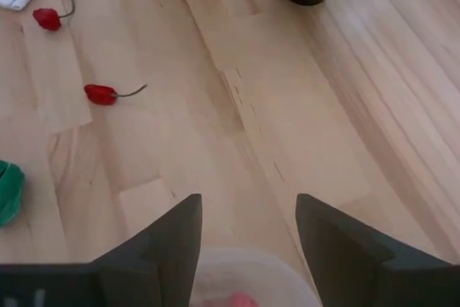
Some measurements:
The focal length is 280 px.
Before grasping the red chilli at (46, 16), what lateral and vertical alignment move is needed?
I'd say 20.5 centimetres to the left and 9.2 centimetres up.
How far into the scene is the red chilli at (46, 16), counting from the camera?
Somewhere near 29.5 centimetres.
